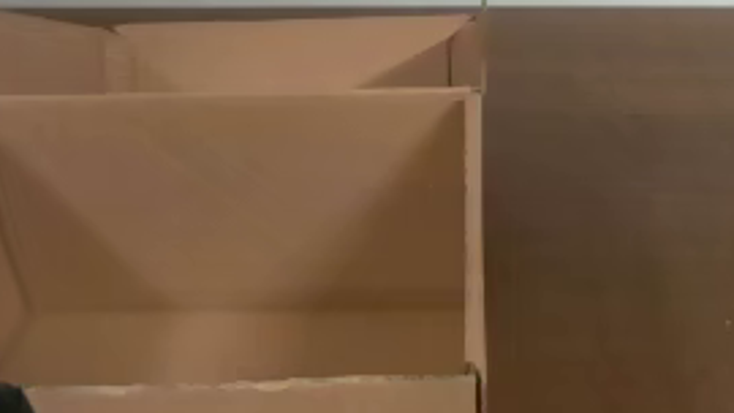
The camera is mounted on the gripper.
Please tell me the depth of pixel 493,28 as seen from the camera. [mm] 587
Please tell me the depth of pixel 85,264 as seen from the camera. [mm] 372
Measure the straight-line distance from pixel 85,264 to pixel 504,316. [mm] 169
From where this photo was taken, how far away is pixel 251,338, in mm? 362
